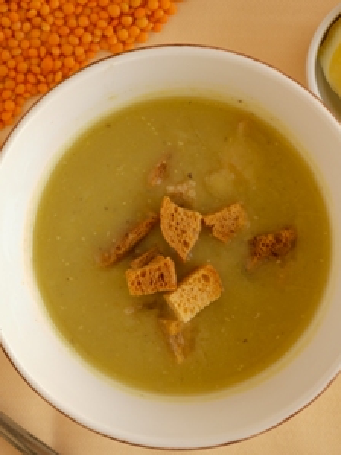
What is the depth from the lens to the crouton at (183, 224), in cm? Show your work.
Opposite edges: (198, 211), (177, 253)
True size parallel to the image plane ≈ 1.6 cm
Size in pixels = sqrt((198 - 177)^2 + (253 - 211)^2) = 47 px
Focal length ≈ 1700 px
Distance from the camera = focal length * true size / size in pixels = 1700 * 1.6 / 47 = 57.9 cm
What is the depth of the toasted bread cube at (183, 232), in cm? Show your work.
Opposite edges: (199, 212), (178, 254)
True size parallel to the image plane ≈ 1.7 cm
Size in pixels = sqrt((199 - 178)^2 + (254 - 212)^2) = 47 px
Distance from the camera = focal length * true size / size in pixels = 1700 * 1.7 / 47 = 61.5 cm
